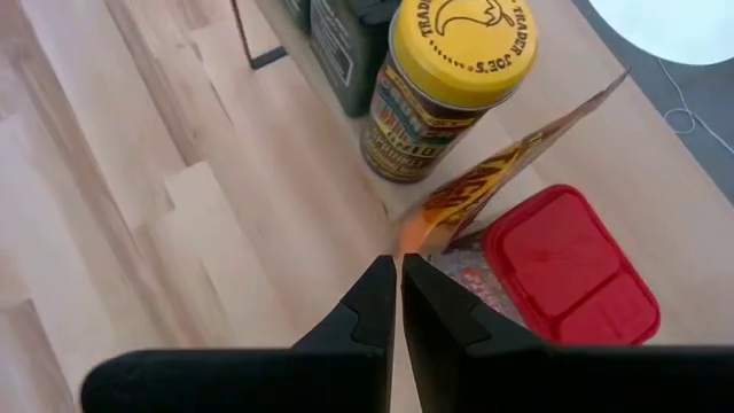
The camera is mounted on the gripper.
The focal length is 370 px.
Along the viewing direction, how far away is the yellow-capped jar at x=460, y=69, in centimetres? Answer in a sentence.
The range from the camera to the yellow-capped jar at x=460, y=69 is 12.1 centimetres.
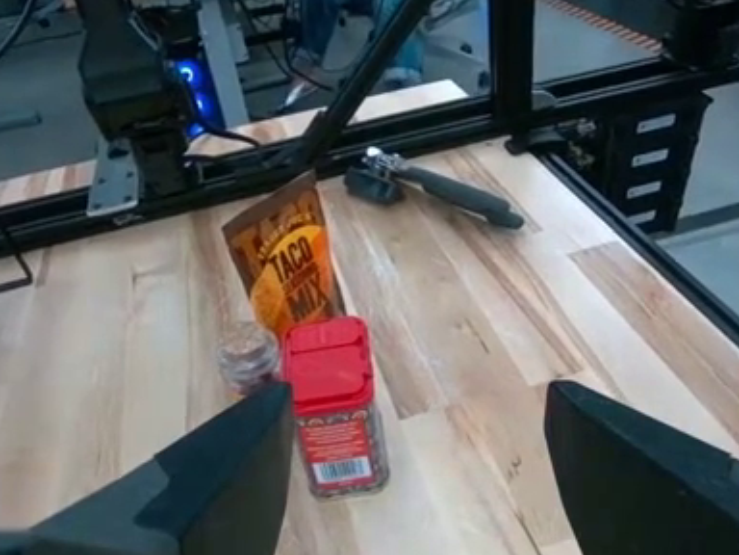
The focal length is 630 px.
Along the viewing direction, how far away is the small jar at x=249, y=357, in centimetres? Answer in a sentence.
The range from the camera to the small jar at x=249, y=357 is 37.6 centimetres.
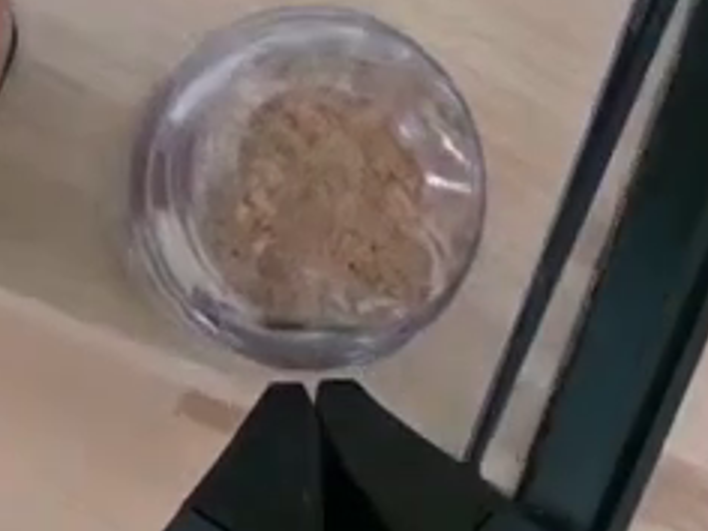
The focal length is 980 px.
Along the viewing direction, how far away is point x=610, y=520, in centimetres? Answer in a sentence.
The range from the camera to point x=610, y=520 is 31.7 centimetres.
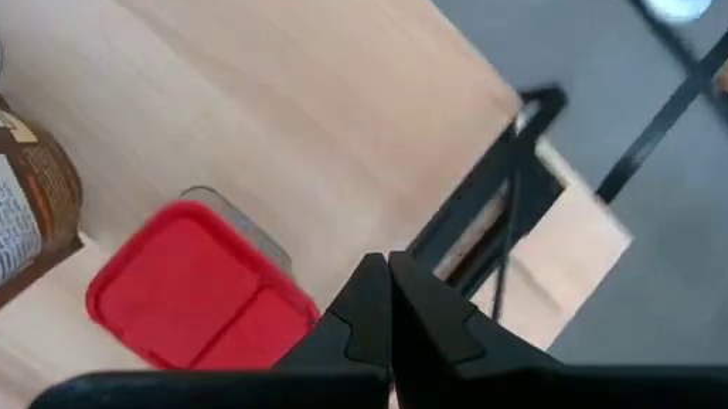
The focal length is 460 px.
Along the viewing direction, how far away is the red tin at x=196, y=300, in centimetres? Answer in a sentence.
The range from the camera to the red tin at x=196, y=300 is 14.5 centimetres.
